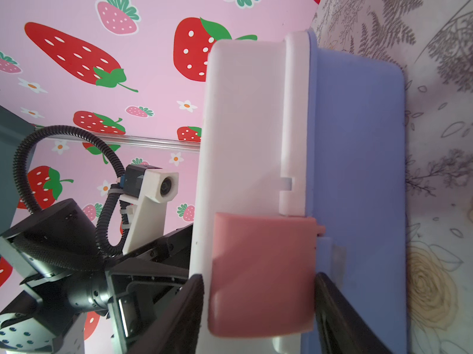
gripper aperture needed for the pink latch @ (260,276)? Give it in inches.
1.8 in.
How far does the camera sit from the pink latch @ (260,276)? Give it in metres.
0.089 m.
